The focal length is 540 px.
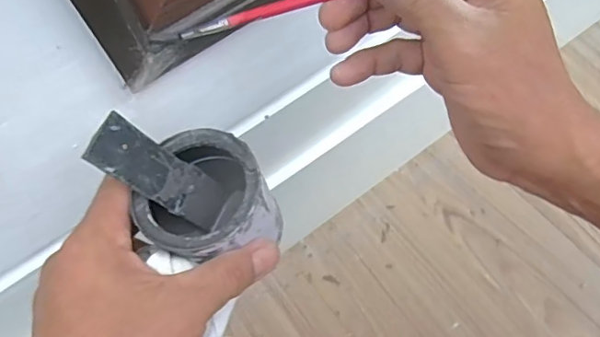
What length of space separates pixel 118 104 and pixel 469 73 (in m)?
0.202

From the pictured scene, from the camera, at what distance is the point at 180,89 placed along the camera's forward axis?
352mm

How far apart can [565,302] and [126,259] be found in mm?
540

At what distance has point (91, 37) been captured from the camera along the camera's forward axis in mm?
265

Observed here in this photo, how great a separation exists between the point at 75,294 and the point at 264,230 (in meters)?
0.097

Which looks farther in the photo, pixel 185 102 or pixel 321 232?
pixel 321 232

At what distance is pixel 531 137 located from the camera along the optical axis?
0.746 ft

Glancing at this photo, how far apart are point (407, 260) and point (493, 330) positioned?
0.124 meters

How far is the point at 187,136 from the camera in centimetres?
29.0

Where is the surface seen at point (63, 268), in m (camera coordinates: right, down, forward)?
(-0.109, 0.046, 0.254)

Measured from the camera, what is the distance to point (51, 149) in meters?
0.316

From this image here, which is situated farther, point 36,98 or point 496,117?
point 36,98

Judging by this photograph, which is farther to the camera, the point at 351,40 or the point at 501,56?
the point at 351,40

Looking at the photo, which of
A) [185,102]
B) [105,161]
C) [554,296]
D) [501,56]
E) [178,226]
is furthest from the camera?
[554,296]

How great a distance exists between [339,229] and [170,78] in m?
0.382

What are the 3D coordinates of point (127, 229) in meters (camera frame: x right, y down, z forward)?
(-0.084, 0.030, 0.269)

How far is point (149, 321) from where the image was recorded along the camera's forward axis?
9.59 inches

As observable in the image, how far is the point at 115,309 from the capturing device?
246mm

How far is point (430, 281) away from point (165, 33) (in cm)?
46.5

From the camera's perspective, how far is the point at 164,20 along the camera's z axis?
29.6 centimetres

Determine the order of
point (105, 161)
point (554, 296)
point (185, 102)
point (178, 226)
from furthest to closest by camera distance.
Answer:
point (554, 296) > point (185, 102) > point (178, 226) > point (105, 161)

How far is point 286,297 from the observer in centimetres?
64.8

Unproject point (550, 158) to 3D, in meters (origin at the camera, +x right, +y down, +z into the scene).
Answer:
(0.109, -0.004, 0.229)
